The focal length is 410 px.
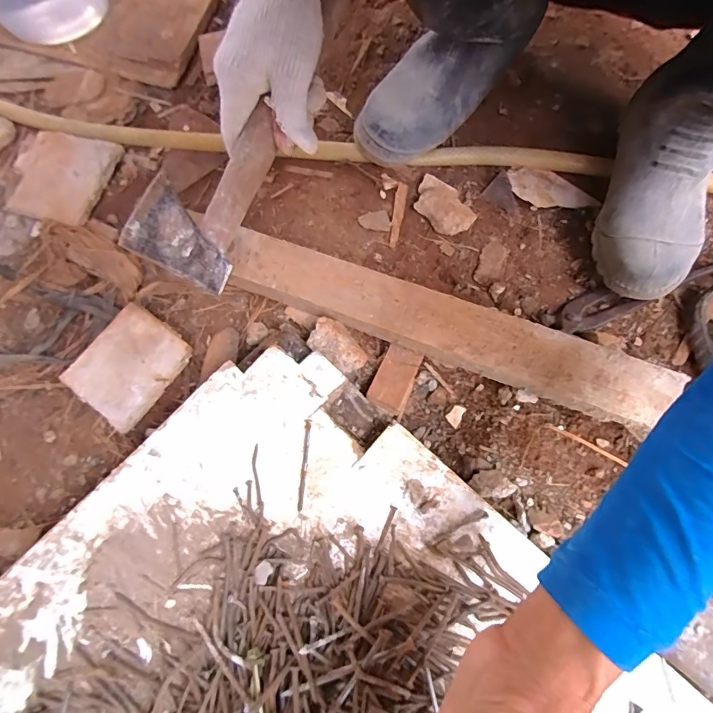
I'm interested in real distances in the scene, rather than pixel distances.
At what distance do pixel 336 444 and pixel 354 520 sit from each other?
2.49 inches

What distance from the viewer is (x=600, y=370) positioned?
0.361 metres

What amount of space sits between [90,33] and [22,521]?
588 mm

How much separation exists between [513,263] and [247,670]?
17.05 inches

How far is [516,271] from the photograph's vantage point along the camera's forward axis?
0.434 meters

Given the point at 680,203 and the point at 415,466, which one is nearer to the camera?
the point at 415,466

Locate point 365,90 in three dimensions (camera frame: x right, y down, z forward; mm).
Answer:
(11, -335, 515)

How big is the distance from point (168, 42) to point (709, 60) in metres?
0.582

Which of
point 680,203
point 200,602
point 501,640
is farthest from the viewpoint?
point 680,203

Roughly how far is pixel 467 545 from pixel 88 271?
0.474 meters

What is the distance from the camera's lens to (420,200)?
442mm

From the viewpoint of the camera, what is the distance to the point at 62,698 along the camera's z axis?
29.2cm

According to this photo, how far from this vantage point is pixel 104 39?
527 millimetres

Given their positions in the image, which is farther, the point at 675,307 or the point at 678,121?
the point at 675,307

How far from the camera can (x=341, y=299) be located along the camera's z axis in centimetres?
39.6

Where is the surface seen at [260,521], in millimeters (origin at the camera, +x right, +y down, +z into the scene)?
(-78, 134, 333)

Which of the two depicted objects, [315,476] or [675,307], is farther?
[675,307]

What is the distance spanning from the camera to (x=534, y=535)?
0.364 metres

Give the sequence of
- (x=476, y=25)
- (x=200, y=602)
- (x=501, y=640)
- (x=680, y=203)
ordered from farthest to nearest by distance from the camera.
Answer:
(x=680, y=203)
(x=476, y=25)
(x=200, y=602)
(x=501, y=640)

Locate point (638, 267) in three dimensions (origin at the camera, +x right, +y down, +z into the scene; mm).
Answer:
(264, -84, 383)

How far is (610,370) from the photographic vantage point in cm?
36.0

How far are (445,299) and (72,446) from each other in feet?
1.293

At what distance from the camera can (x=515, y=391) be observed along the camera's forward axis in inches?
15.87
